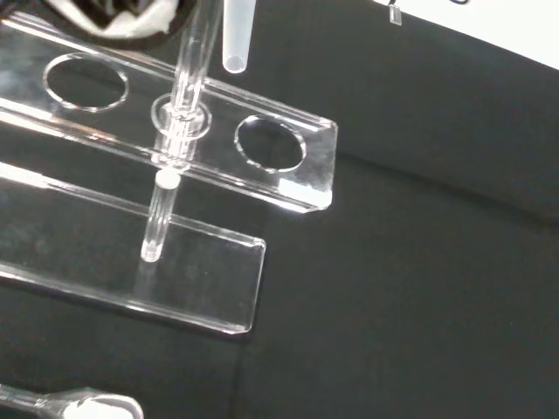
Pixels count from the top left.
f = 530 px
**Is the surface at (140, 348) or the surface at (251, 83) the nearer one?**
the surface at (140, 348)

**Is the surface at (477, 271) or the surface at (447, 385) the nearer one?**
the surface at (447, 385)

**Is the surface at (304, 300) or the surface at (172, 142) the nearer one?**
the surface at (172, 142)

**Not the pixel distance, the real one: how far is the surface at (447, 385) from the surface at (477, 271) (centimeters)?**
14.6 cm

**How far from the surface at (172, 142) is the surface at (304, 300) (centimeters)?**
24.8 cm

